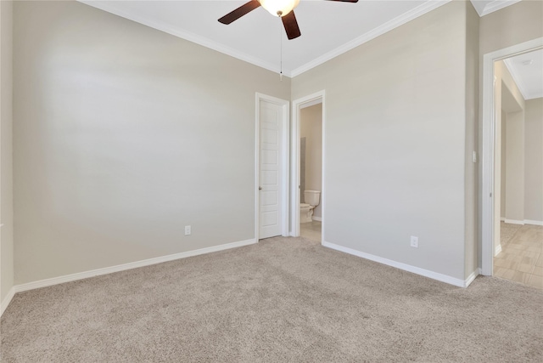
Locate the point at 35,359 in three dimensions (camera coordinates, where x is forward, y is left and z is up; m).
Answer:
(1.38, 1.37, -1.03)

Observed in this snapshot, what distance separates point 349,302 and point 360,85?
2.62 metres

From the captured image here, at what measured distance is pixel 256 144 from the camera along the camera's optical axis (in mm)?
3744

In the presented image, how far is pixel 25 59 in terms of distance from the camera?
218 cm

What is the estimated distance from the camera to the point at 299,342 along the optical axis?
1.53 meters

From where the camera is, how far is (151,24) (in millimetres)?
2832

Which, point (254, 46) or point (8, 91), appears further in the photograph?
point (254, 46)

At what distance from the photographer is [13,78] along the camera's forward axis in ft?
6.98

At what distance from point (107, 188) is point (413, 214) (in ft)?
11.0

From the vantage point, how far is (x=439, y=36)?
2.46 metres

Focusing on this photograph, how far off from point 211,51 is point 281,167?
2055 mm

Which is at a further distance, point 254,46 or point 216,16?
point 254,46

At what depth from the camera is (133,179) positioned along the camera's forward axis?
107 inches

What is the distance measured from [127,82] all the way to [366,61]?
9.57 feet

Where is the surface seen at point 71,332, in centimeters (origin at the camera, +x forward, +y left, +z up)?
(162, 135, -102)

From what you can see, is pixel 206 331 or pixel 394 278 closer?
pixel 206 331

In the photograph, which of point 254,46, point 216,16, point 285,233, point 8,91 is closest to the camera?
point 8,91

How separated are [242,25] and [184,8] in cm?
66

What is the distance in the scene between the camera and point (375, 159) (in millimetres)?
3023

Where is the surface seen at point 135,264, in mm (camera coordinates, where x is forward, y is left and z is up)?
(2754, 1569, -958)

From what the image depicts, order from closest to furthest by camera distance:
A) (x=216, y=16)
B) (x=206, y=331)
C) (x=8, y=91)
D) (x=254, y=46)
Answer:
(x=206, y=331), (x=8, y=91), (x=216, y=16), (x=254, y=46)

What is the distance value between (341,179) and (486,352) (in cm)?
227

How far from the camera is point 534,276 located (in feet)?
8.25
